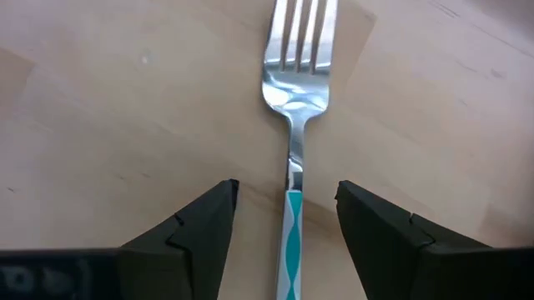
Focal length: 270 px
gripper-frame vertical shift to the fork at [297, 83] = 4.1 cm up
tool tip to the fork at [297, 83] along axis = 2.0 cm
